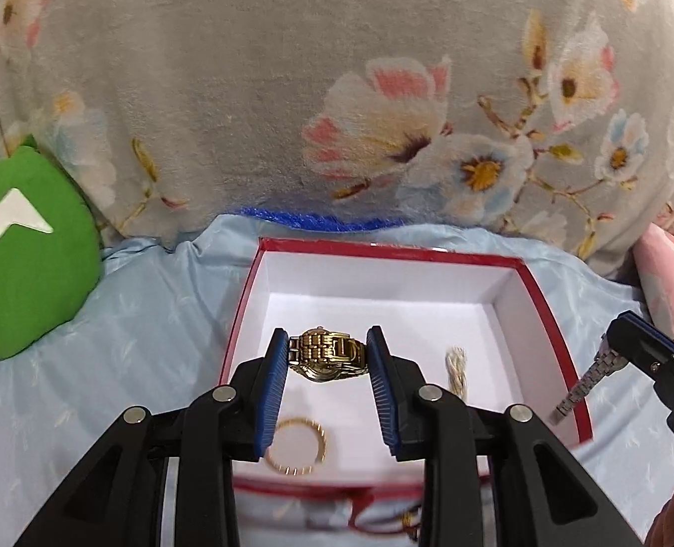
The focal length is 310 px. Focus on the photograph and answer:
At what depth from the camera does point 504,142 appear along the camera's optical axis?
0.354 m

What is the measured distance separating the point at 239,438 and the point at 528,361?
0.353 m

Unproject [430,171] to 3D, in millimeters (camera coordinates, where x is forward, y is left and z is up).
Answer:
(401, -132, 142)

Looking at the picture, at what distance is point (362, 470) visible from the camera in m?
0.243

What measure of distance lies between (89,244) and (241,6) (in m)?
0.388

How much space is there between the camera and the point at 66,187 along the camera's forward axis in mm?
313

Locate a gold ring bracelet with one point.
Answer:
[296, 446]

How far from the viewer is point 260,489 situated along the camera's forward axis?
21.9 centimetres

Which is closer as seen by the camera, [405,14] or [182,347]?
[405,14]

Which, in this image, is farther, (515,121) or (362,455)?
(515,121)

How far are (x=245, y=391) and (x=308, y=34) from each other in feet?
1.060

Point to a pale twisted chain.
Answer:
(456, 366)

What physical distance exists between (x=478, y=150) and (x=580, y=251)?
1.178 ft

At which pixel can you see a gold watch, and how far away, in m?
(326, 353), 0.119 m

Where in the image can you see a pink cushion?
(670, 281)

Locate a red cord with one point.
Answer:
(376, 520)

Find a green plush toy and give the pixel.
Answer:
(7, 256)

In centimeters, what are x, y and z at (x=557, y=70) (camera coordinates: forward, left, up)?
(26.0, -29.8, 26.1)

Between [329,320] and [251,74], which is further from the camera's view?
[329,320]

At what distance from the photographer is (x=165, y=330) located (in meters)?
0.324

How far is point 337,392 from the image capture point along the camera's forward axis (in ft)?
0.993

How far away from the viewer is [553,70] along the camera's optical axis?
0.856 ft

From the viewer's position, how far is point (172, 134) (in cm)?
31.3
